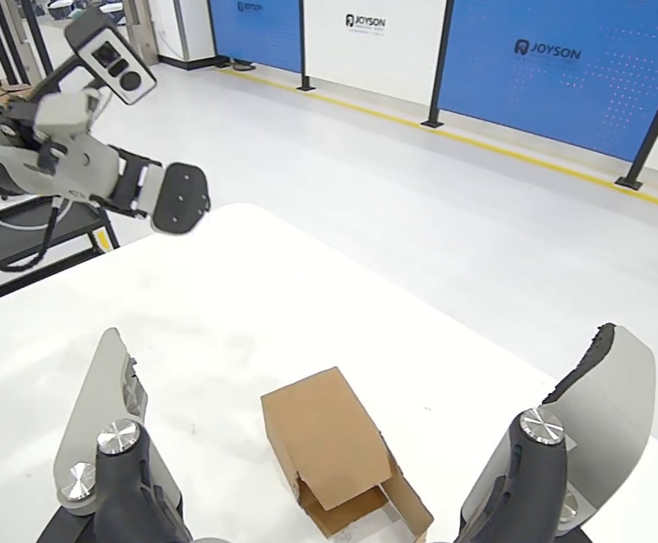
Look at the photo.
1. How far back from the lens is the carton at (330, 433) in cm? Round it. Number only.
34
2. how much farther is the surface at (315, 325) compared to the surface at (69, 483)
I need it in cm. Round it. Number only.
48
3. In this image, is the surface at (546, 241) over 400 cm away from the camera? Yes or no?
No
